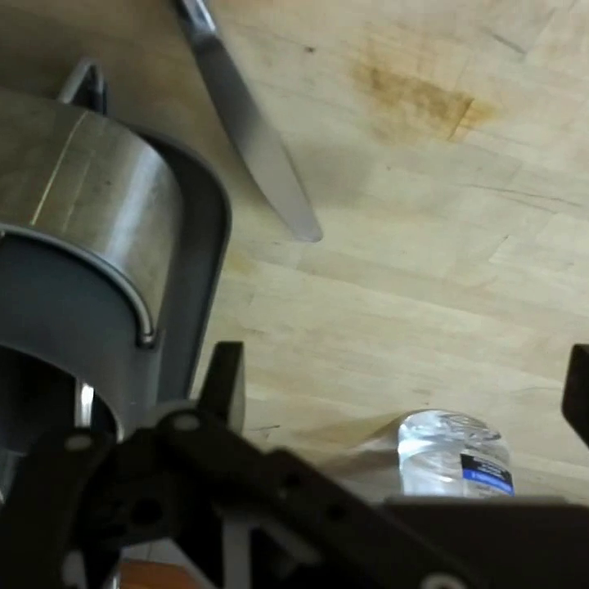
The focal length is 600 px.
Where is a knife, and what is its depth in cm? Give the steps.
Position in the image: (255, 137)
Edge pixels: (226, 131), (260, 111)
Apparent size = sqrt((260 - 226)**2 + (131 - 111)**2) = 39 px
Physical size ~ 2.0 cm
Depth = focal length * physical size / apparent size = 600 * 2.0 / 39 = 30.8 cm
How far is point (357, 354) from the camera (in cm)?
43.5
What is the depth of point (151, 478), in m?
0.11
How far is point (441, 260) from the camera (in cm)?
35.4
